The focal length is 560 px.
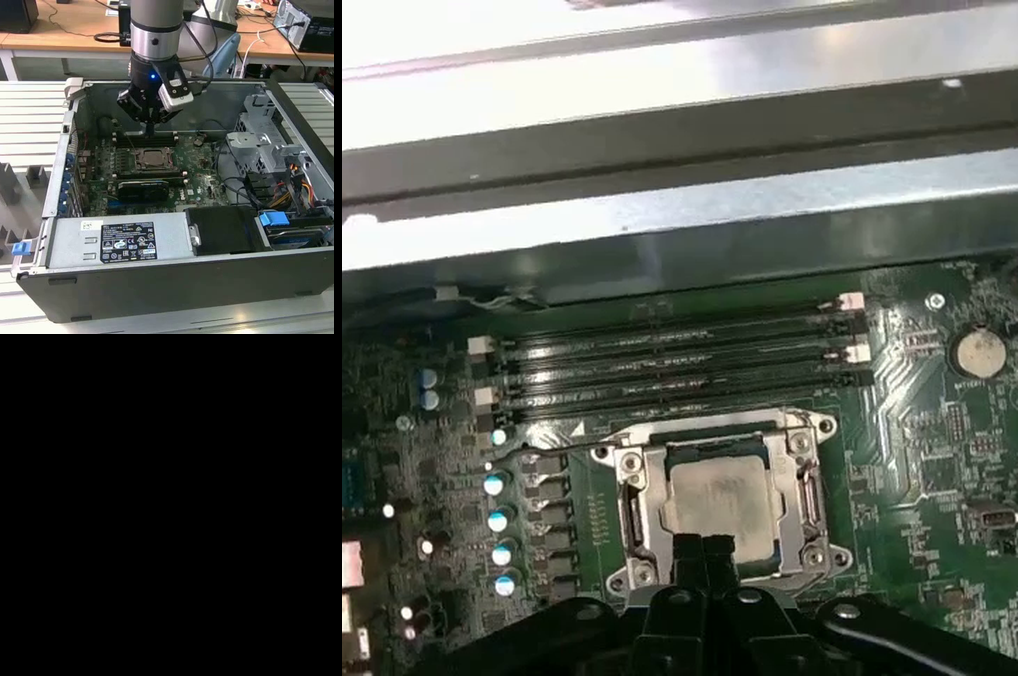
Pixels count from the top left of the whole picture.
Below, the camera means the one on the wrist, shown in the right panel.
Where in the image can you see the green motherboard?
(954,451)

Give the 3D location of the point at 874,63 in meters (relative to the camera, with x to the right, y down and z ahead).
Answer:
(0.091, -0.128, 0.261)

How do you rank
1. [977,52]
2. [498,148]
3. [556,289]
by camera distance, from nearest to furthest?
1. [498,148]
2. [556,289]
3. [977,52]

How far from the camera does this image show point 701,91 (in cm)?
26.1

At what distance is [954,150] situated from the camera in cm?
8.7

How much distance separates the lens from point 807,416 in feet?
0.755

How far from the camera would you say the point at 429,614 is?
227 mm

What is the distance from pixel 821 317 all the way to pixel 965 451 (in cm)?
8.2

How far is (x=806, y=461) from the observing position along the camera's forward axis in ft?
0.747

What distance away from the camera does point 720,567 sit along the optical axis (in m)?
0.135

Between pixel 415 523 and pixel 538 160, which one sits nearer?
pixel 538 160

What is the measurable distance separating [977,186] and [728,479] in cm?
16.1

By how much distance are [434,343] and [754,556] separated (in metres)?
0.160

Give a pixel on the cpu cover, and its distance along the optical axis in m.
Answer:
(646, 498), 0.225 m

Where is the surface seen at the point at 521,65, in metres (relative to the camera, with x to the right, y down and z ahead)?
(-0.075, -0.128, 0.262)

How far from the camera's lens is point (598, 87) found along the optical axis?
26.1 cm

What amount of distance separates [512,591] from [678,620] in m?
0.152

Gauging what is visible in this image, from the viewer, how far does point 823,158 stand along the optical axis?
0.285 ft

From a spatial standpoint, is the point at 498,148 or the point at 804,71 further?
the point at 804,71
